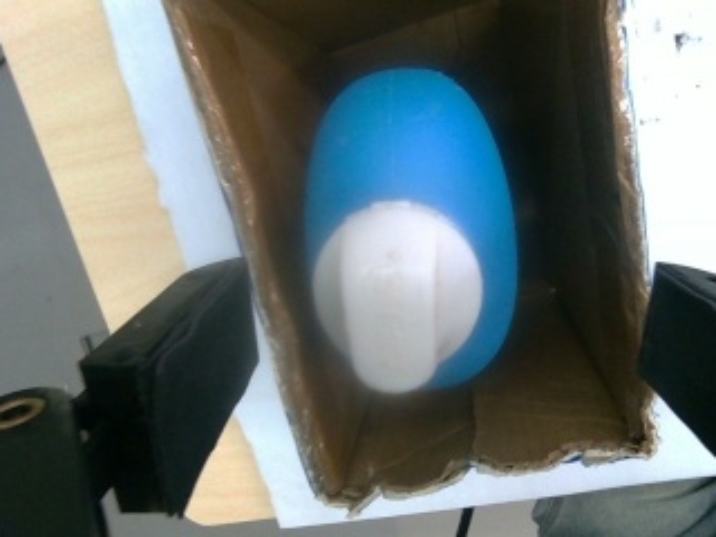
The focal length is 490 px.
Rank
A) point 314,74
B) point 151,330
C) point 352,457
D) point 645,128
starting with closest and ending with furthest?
point 151,330 < point 352,457 < point 314,74 < point 645,128

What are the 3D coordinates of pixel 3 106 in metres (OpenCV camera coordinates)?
(-0.728, -0.335, 1.066)

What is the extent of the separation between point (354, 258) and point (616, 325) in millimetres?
84

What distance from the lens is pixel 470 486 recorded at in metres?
0.314

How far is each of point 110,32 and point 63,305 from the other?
100.3 cm

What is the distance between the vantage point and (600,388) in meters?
0.145

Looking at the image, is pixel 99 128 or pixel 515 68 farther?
pixel 99 128

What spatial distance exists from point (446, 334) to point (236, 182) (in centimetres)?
7.2

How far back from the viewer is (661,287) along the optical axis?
0.084 m

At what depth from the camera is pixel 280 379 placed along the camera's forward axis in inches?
5.46

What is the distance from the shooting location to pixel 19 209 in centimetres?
111.2

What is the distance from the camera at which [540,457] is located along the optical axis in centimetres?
12.6

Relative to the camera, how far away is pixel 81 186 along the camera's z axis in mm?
340

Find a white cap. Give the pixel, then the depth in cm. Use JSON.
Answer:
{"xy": [408, 278], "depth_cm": 8.5}

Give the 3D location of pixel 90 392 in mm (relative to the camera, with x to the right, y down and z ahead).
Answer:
(-35, 16, 67)

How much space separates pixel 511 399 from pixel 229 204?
0.105 metres

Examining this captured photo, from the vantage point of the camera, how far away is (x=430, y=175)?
0.326 ft

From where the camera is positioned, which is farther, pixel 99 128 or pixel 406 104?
pixel 99 128
